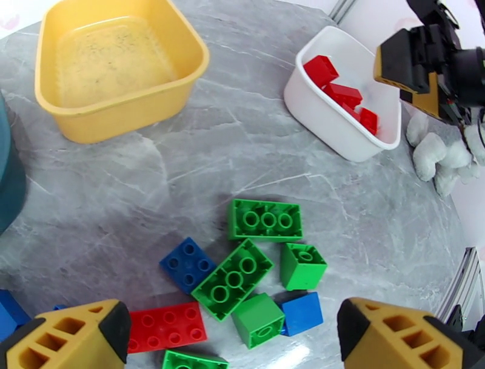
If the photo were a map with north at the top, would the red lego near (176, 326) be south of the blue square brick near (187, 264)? yes
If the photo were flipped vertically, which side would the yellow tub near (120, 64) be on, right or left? left
